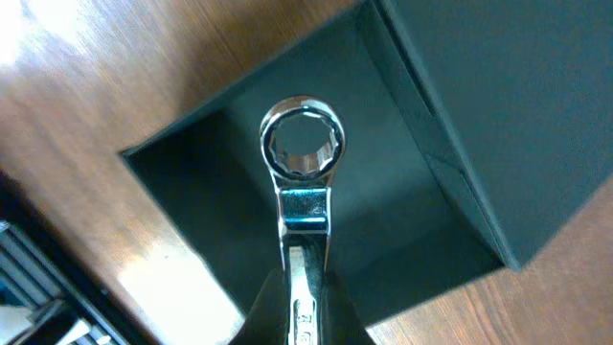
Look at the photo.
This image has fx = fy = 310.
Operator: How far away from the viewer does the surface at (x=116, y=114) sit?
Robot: 27.2 cm
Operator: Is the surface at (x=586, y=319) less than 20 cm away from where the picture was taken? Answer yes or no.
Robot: No
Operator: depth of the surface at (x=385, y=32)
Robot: 17.6 cm
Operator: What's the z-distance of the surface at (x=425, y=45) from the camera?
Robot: 17.2 cm
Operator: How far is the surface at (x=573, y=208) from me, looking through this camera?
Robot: 21.9 cm
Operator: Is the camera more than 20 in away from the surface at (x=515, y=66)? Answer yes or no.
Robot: No
